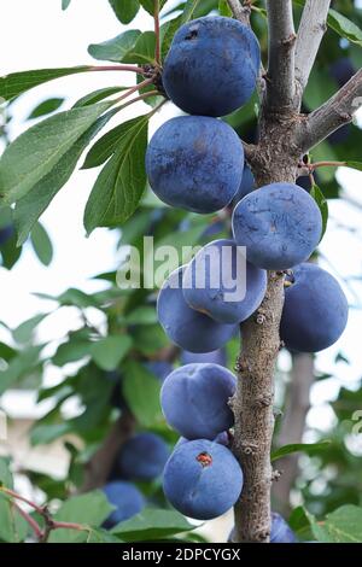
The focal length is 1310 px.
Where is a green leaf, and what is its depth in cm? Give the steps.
Pixel: (52, 182)
Edge pixels: (18, 244), (111, 110)
Span in pixels = √((111 - 18)² + (244 - 110)²) = 163 px
True span ≈ 8.0 cm
Depth = focal length × true span / span in pixels = 1310 × 8.0 / 163 = 64.3 cm
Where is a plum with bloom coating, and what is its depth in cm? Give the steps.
Pixel: (203, 479)
Edge pixels: (177, 446), (227, 509)
Span in pixels = √((227 - 177)² + (509 - 446)²) = 80 px
True span ≈ 3.9 cm
Depth = focal length × true span / span in pixels = 1310 × 3.9 / 80 = 63.9 cm
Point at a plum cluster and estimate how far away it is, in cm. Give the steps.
Pixel: (258, 231)
Edge pixels: (222, 17), (226, 509)
Span in pixels = √((226 - 222)² + (509 - 17)²) = 492 px
True span ≈ 23.4 cm
Depth = focal length × true span / span in pixels = 1310 × 23.4 / 492 = 62.3 cm
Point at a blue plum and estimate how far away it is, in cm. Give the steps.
Pixel: (211, 66)
Edge pixels: (182, 109), (241, 24)
Span in pixels = √((241 - 182)² + (109 - 24)²) = 103 px
True span ≈ 4.9 cm
Depth = focal length × true span / span in pixels = 1310 × 4.9 / 103 = 62.3 cm
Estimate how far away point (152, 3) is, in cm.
69.8
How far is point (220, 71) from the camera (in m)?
0.61
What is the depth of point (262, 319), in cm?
62.5
